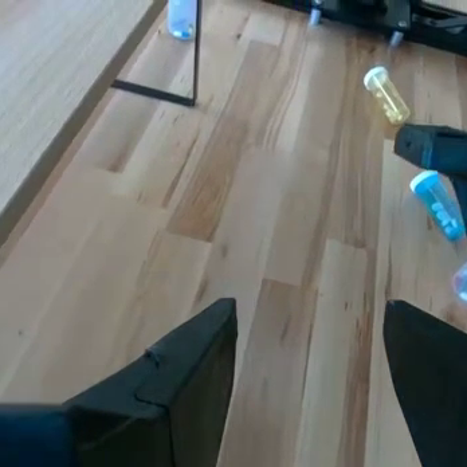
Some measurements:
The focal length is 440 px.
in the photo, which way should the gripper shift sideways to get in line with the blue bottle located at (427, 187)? right
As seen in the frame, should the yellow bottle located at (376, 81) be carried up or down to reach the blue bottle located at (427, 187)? down
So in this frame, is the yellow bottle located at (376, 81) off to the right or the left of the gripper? right
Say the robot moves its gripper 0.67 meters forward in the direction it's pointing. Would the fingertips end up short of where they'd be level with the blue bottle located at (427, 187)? no
